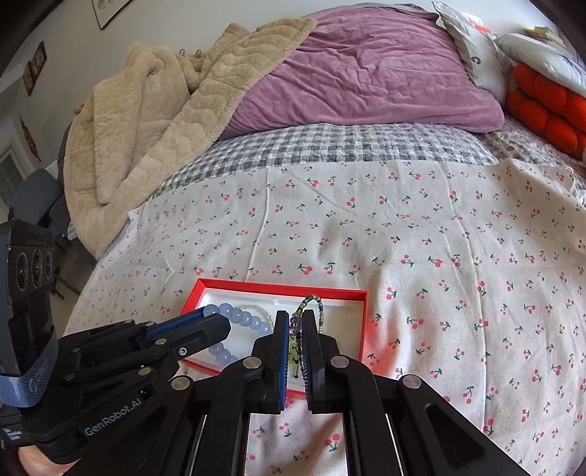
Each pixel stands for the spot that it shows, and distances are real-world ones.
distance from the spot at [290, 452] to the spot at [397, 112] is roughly 24.9 inches
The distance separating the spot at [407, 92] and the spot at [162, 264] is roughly 25.3 inches.
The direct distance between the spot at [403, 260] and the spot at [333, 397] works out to 8.2 inches.
